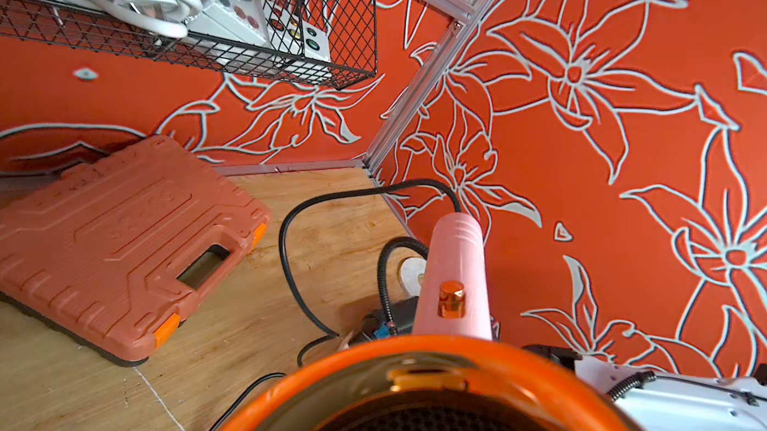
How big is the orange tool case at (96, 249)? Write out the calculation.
Real span ≈ 25.9 cm
Opposite edges: (35, 315), (187, 152)
Span in pixels = √((187 − 35)² + (315 − 152)²) = 223 px
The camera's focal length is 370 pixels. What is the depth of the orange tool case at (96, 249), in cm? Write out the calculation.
Depth = focal length × real span / span in pixels = 370 × 25.9 / 223 = 43.0 cm
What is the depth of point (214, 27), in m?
0.320
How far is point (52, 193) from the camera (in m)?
0.396
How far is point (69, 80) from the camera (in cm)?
40.9
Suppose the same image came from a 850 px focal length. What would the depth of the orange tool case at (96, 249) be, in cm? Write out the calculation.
Depth = focal length × real span / span in pixels = 850 × 25.9 / 223 = 98.7 cm
